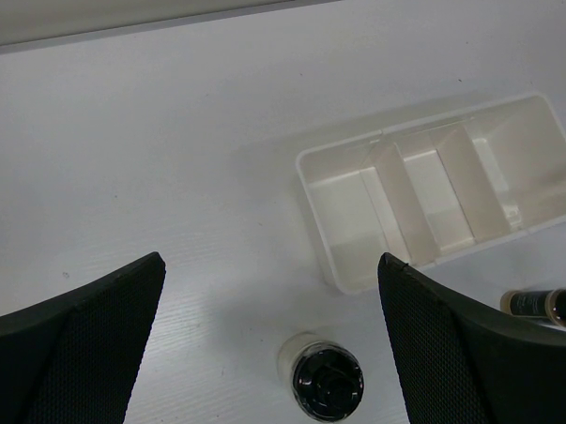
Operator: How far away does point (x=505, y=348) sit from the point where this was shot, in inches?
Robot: About 2.4 in.
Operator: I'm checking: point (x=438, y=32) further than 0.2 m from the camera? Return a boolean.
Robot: True
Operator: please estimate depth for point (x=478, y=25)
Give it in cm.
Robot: About 53.8 cm.
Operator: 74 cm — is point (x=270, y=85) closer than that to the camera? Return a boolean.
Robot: True
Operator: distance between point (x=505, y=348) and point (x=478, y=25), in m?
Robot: About 0.614 m.
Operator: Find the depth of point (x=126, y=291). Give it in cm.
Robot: About 11.4 cm.
